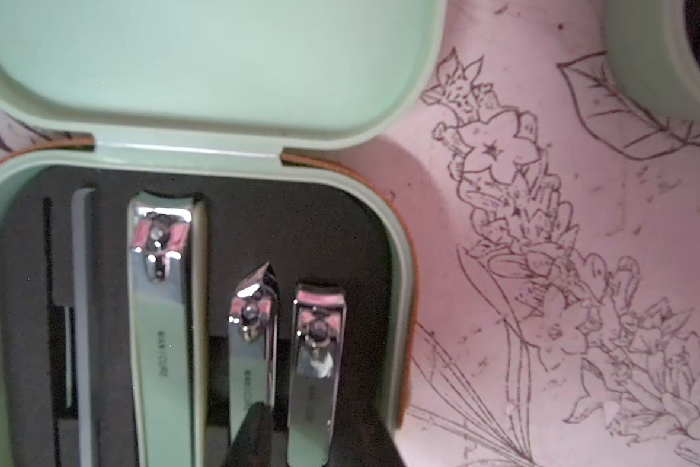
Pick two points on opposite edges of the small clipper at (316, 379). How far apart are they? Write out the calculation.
Actual span: about 1.3 cm
Opposite edges: (290, 378), (337, 381)
Span in the image = sqrt((337 - 290)^2 + (381 - 378)^2) = 47 px
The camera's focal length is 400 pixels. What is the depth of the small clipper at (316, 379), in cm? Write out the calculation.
Depth = focal length * actual span / span in the image = 400 * 1.3 / 47 = 11.1 cm
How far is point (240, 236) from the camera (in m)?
0.100
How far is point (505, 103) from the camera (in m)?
0.107
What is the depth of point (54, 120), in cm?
9.0
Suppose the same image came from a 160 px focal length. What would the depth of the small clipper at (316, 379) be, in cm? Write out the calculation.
Depth = focal length * actual span / span in the image = 160 * 1.3 / 47 = 4.4 cm
